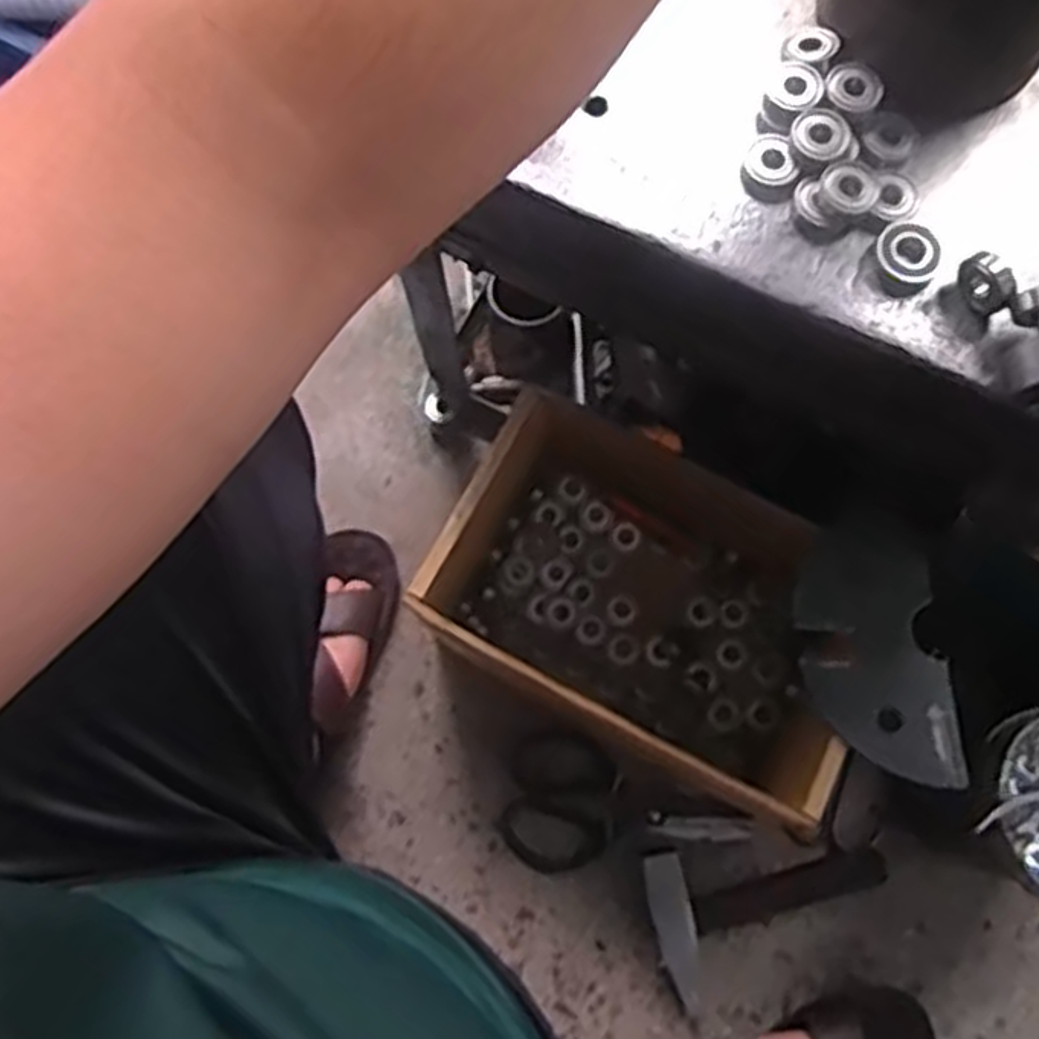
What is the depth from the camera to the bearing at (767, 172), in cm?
53.9
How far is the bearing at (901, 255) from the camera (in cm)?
51.8
